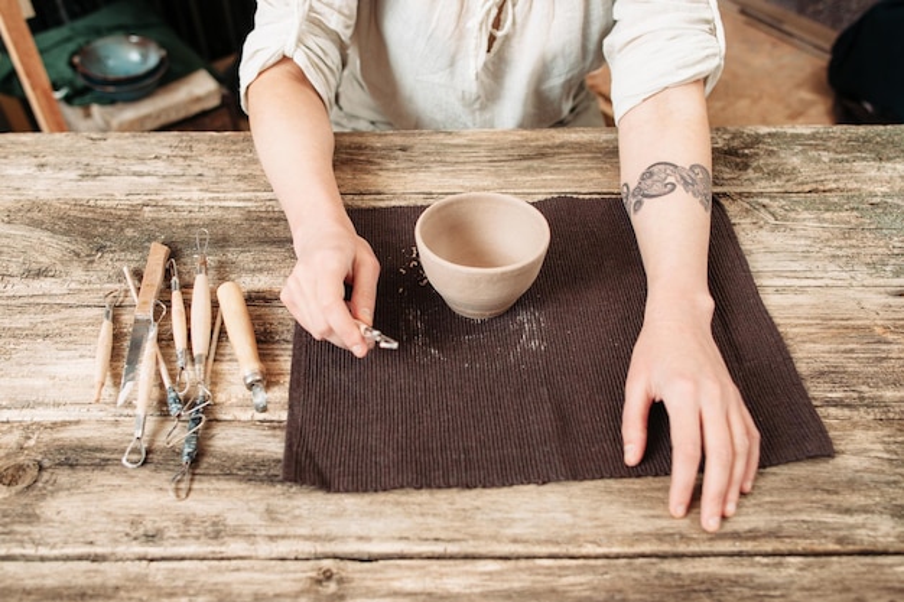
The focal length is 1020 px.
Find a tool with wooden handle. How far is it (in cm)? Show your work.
Position in the image: (143, 316)
Opposite edges: (120, 404), (161, 244)
Span in pixels = √((161 − 120)² + (404 − 244)²) = 165 px
Actual span ≈ 14.4 cm
Distance from the camera = focal length × actual span / span in pixels = 1020 × 14.4 / 165 = 89.0 cm
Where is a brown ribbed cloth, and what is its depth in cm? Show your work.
Position in the image: (522, 367)
Opposite edges: (292, 402), (777, 332)
Span in pixels = √((777 − 292)² + (402 − 332)²) = 490 px
Actual span ≈ 40.5 cm
Distance from the camera = focal length × actual span / span in pixels = 1020 × 40.5 / 490 = 84.3 cm
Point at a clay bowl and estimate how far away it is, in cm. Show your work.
Position in the image: (481, 250)
Opposite edges: (419, 256), (548, 244)
Span in pixels = √((548 − 419)² + (256 − 244)²) = 130 px
Actual span ≈ 11.2 cm
Distance from the camera = focal length × actual span / span in pixels = 1020 × 11.2 / 130 = 87.9 cm
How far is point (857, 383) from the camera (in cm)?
86.3
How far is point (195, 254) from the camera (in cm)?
96.0
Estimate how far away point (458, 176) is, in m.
1.053
